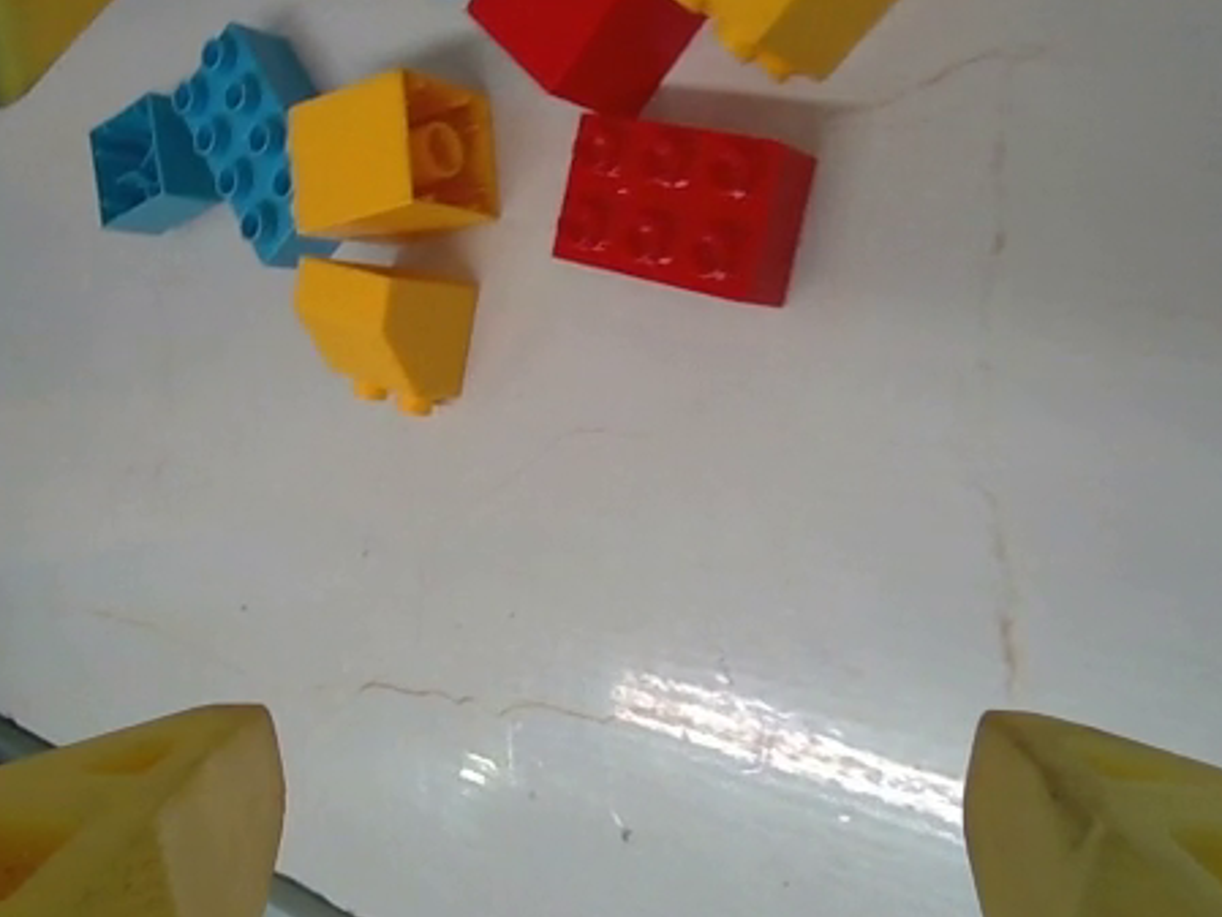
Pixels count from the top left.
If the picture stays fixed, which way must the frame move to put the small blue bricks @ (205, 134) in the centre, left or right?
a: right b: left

b

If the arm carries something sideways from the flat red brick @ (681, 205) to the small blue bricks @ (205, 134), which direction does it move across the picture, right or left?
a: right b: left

b

